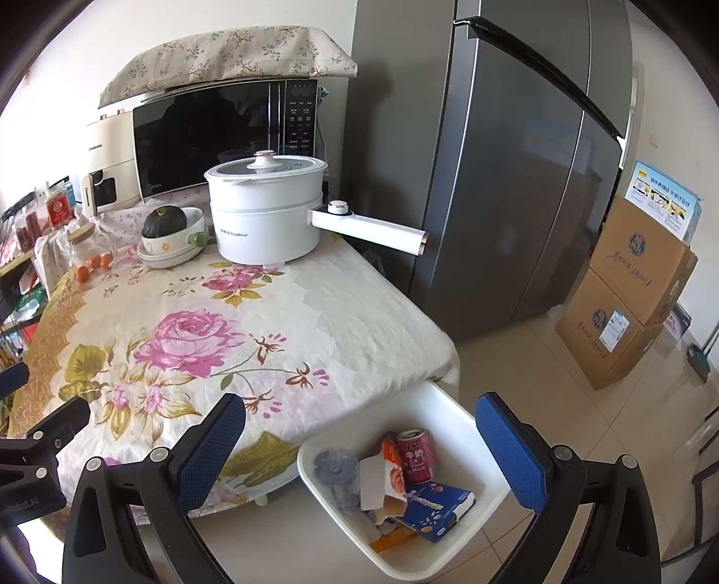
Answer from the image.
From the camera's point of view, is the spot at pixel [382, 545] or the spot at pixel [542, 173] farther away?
the spot at pixel [542, 173]
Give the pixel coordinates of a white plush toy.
can't see any white plush toy
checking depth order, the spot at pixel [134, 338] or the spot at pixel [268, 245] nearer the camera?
the spot at pixel [134, 338]
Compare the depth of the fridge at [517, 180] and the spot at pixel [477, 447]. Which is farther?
the fridge at [517, 180]
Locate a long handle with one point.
[373, 229]
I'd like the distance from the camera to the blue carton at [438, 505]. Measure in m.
0.309 m
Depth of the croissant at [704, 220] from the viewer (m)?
not in the image
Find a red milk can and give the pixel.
[415, 454]
